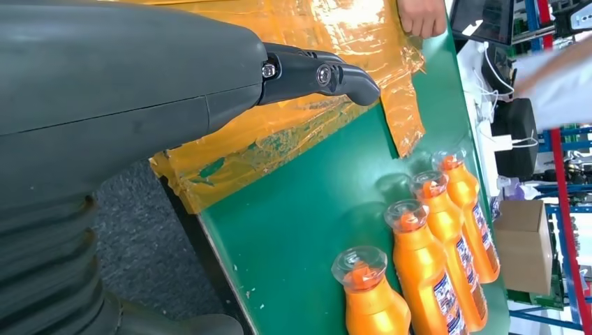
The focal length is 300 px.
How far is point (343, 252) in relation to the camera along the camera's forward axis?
36.8cm

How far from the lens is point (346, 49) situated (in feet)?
1.30

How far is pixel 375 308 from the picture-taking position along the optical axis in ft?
1.08

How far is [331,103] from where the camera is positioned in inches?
14.58

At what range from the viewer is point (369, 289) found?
1.074 feet
